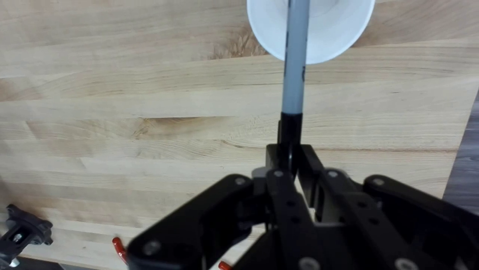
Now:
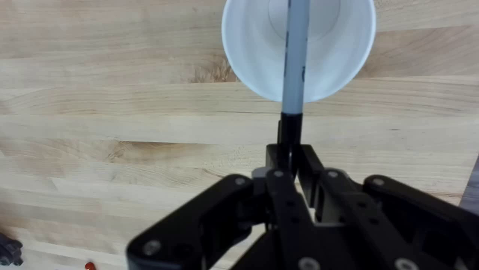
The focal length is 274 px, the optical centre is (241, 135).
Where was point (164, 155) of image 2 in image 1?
[185, 130]
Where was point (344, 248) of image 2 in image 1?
on the gripper
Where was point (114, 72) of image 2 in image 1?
[139, 53]
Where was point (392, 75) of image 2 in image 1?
[392, 42]
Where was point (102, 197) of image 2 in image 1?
[128, 173]
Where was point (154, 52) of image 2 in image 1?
[177, 33]
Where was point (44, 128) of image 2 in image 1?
[74, 110]
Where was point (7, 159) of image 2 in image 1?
[39, 142]
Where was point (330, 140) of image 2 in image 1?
[337, 106]
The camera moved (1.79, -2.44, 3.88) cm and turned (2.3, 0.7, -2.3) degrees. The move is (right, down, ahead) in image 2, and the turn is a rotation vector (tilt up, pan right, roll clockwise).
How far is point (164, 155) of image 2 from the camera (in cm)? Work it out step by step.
In image 1: (185, 130)
Lens distortion: small
Corrected for the turn = (185, 130) rotated by (-2.3, -0.7, 2.3) degrees = (182, 139)
Parallax in x = 182 − 164 = 18 px
Pixels from centre = 182 − 241 = -59 px
Depth = (focal length × move right − pixels from centre × move ahead) / parallax = (274 × 1.79 − (-59) × 3.88) / 18 = (490.46 − (-228.92)) / 18 = 719.38 / 18 = 40.0 cm
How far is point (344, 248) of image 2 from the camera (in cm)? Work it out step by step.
In image 1: it moves with the camera, so can't triangulate
Estimated depth ≈ 8.6 cm
